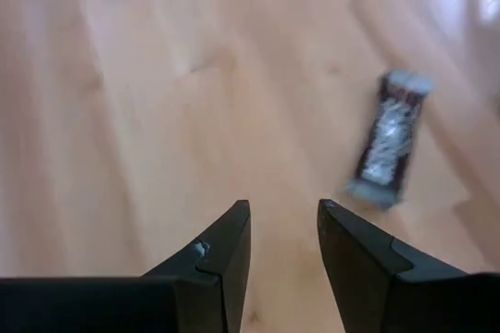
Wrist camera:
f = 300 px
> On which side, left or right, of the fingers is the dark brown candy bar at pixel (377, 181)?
right
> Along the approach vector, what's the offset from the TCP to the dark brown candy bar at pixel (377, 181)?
1.9 inches
